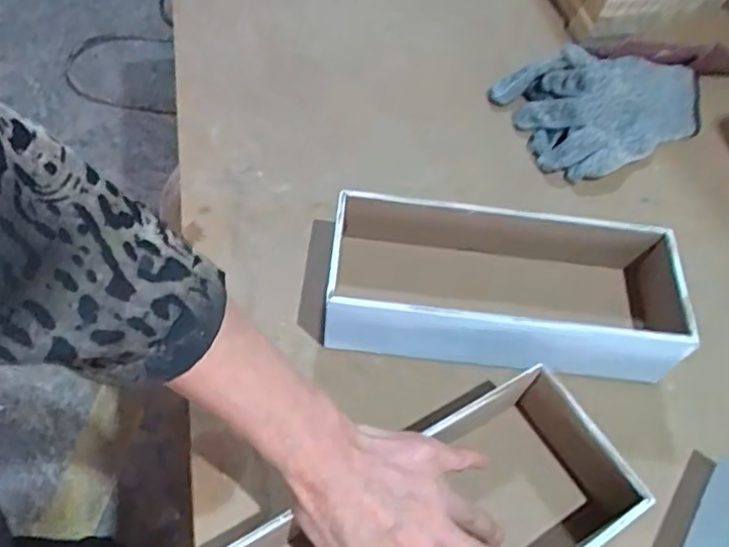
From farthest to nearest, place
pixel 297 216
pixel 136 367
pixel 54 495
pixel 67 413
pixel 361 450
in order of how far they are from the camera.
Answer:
pixel 67 413, pixel 54 495, pixel 297 216, pixel 361 450, pixel 136 367

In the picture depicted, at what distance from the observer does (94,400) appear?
1177 millimetres

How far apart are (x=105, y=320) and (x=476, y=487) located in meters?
0.271

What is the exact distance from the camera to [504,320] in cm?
42.8

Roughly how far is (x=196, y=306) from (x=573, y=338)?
0.902 feet

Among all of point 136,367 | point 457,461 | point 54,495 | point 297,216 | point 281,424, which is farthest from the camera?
point 54,495

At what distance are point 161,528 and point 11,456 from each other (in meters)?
0.299

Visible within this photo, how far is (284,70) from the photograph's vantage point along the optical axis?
2.261 ft

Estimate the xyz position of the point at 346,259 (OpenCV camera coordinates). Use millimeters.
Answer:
(-15, -12, 541)

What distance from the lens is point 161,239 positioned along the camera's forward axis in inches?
10.49

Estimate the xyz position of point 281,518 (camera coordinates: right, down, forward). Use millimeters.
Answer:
(-45, 133, 344)

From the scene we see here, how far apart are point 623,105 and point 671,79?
0.074 m

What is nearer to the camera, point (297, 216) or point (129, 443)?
point (297, 216)

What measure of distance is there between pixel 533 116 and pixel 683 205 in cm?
16.6

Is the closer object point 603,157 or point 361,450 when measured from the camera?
point 361,450

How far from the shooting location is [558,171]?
60.5cm

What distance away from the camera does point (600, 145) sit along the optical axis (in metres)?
0.593

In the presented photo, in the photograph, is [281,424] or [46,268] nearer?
[46,268]

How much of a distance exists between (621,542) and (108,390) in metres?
1.001

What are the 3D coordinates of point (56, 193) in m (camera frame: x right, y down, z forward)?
(-0.111, -0.029, 0.227)

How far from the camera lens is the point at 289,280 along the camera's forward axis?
0.511 meters

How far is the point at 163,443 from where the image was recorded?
1124mm

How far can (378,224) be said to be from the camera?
0.512 metres
